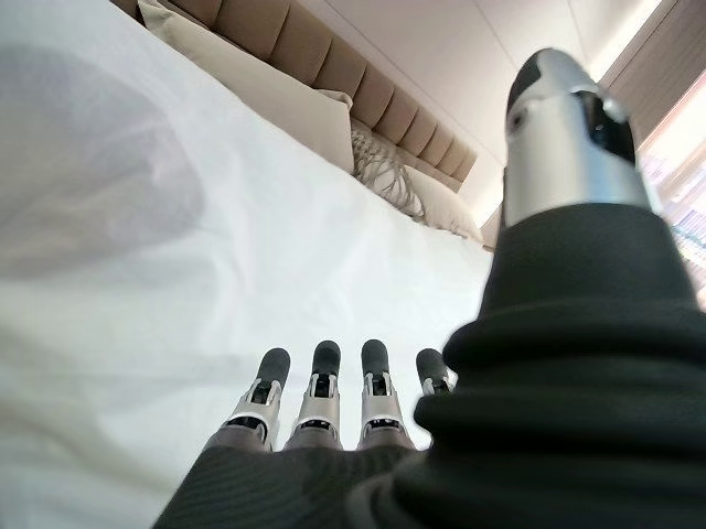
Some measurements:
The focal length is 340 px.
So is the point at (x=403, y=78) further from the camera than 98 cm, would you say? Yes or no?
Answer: Yes.
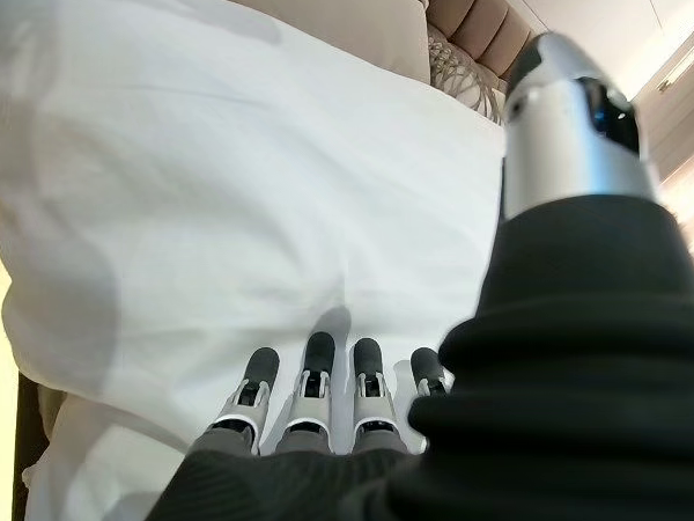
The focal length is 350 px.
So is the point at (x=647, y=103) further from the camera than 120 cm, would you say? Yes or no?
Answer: Yes.
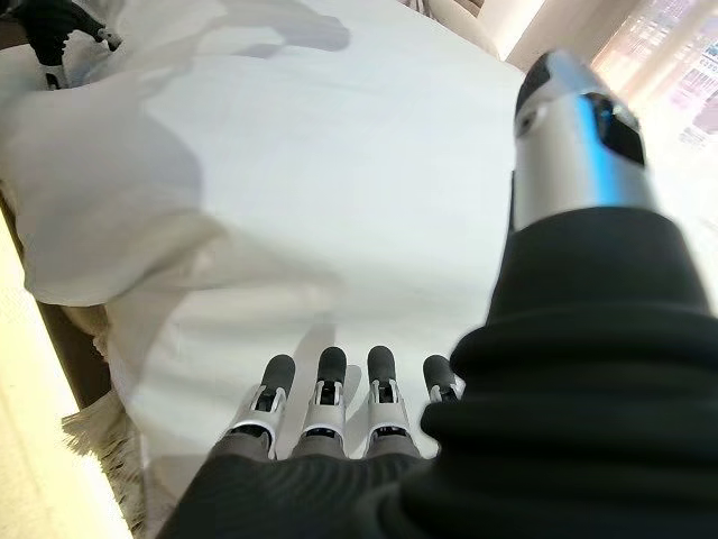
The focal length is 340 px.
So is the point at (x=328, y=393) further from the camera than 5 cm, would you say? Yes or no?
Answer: Yes.
